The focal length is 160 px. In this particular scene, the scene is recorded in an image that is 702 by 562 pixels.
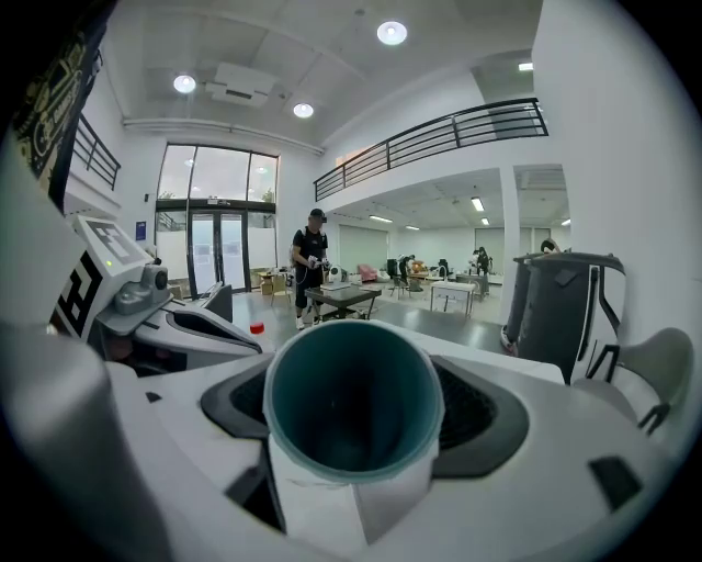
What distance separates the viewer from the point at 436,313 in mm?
2917

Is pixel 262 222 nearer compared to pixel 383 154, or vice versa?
pixel 383 154

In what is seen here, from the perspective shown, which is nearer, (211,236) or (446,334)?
(446,334)

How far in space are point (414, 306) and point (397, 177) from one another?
9.048 feet

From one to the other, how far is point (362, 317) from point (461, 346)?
1327 millimetres

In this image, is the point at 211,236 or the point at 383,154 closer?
the point at 383,154

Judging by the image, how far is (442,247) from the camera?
5.825 metres

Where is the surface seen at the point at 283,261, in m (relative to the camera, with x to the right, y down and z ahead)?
(-2.260, -0.553, 5.038)

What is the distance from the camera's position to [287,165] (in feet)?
15.064

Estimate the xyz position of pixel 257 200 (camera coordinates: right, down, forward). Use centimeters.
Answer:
(-299.8, -243.1, 441.8)

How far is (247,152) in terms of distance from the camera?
3.893 metres

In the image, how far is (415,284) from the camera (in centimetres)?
522.5

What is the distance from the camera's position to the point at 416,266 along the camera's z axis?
5.730m

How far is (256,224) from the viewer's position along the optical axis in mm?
4518

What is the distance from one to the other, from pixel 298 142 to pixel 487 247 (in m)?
7.153

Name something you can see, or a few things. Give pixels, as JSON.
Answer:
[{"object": "cup", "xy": [354, 408]}]

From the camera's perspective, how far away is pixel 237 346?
111 millimetres

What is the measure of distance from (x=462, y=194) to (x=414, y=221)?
236.3 cm
